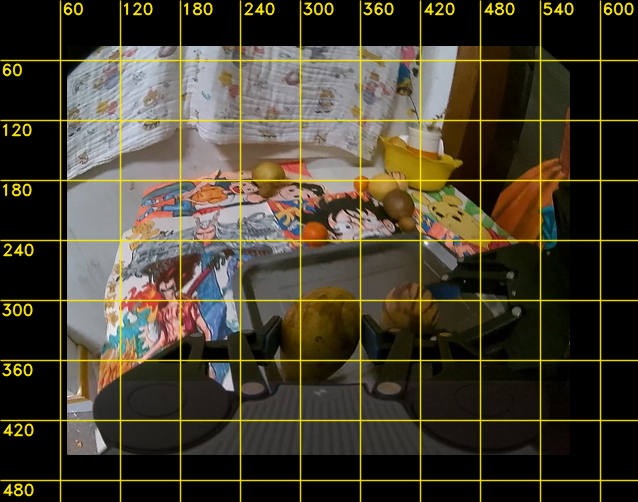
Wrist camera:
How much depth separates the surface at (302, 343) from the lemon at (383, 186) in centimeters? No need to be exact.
29

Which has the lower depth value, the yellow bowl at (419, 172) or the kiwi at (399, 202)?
kiwi

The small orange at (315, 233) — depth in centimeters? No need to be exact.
30

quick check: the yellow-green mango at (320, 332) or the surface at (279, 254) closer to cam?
yellow-green mango at (320, 332)

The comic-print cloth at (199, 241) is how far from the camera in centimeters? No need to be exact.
29

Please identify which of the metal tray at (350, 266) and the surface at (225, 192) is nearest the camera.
metal tray at (350, 266)

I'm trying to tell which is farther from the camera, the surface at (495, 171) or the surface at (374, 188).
surface at (495, 171)

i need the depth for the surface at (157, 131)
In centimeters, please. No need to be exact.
30

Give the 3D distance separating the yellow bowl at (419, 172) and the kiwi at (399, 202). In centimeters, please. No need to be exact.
17

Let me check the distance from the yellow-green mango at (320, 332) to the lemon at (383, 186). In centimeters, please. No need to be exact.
37

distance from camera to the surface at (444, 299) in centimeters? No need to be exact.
19

